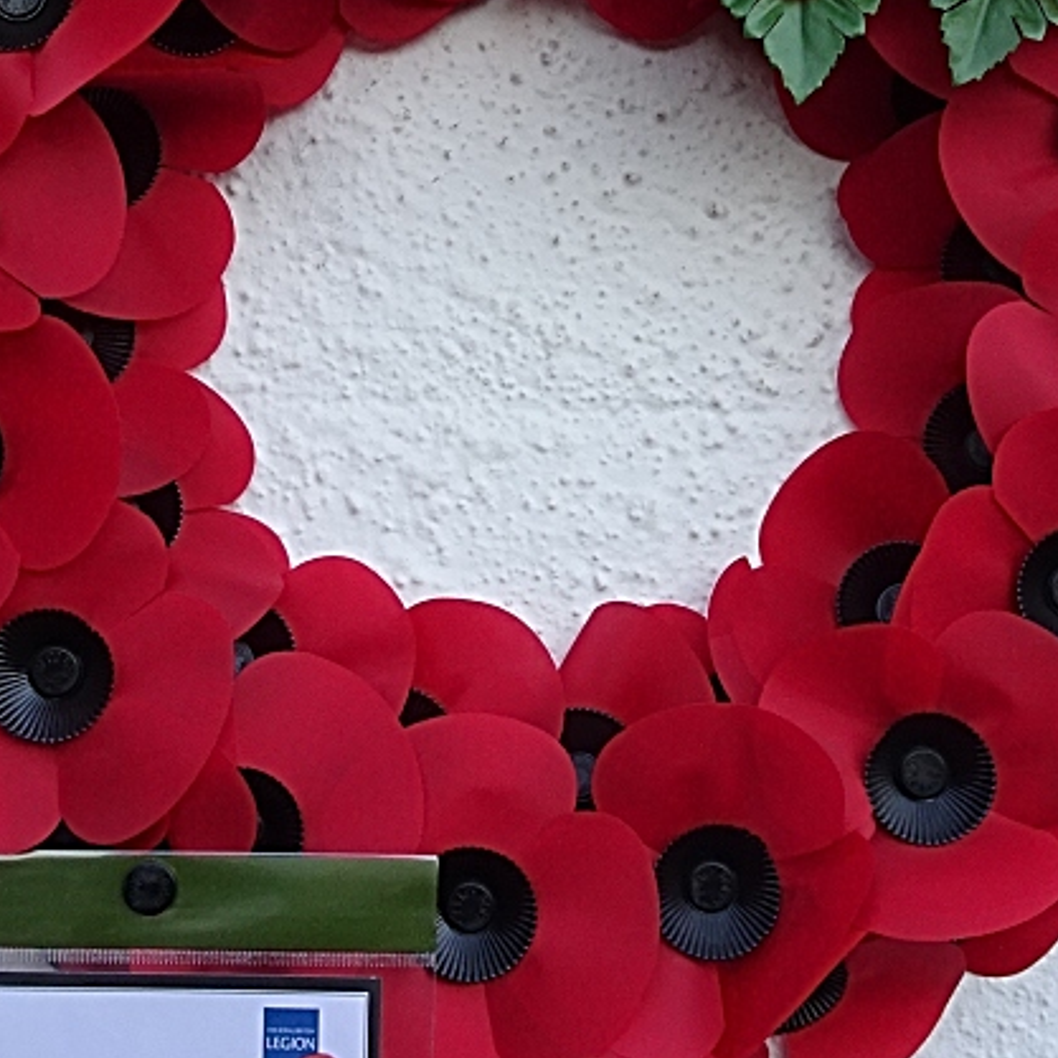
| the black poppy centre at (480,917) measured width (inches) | 1.3 |
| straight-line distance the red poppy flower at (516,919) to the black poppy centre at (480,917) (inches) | 0.3 |
